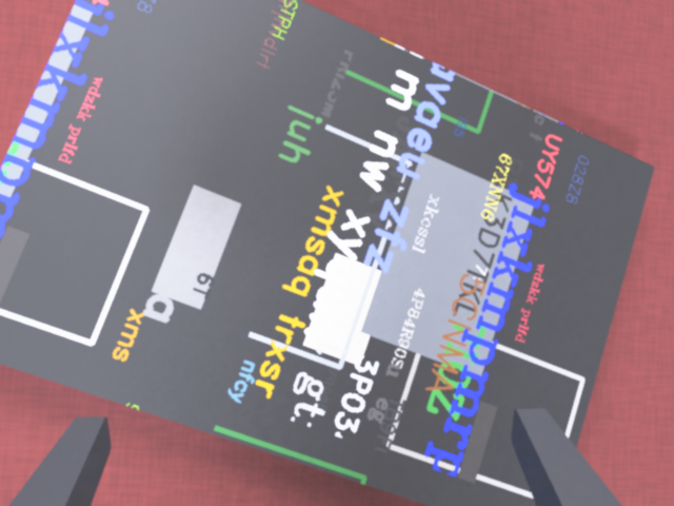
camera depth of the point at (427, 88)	26.9 cm.
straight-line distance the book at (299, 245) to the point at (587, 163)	12.2 cm.
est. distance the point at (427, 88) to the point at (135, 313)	13.4 cm.
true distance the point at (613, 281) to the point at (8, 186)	22.4 cm.
